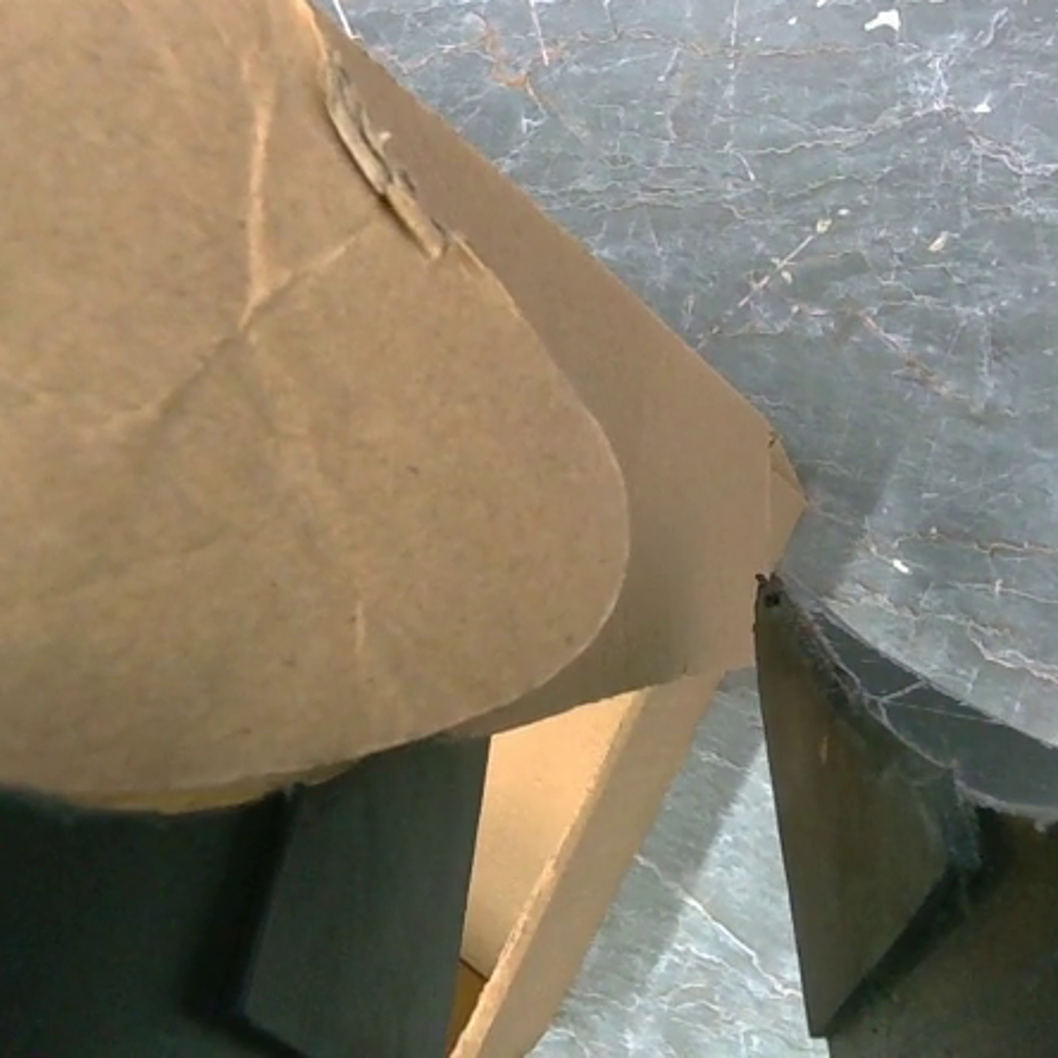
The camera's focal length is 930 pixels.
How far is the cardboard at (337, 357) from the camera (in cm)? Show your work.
Actual span ≈ 5.2 cm
Edges: (337, 41), (337, 766)
Span in the image = 766 - 41 = 725 px
Depth = focal length · actual span / span in the image = 930 · 5.2 / 725 = 6.7 cm
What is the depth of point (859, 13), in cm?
30.6
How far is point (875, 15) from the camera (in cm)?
30.4
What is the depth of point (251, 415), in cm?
6.0
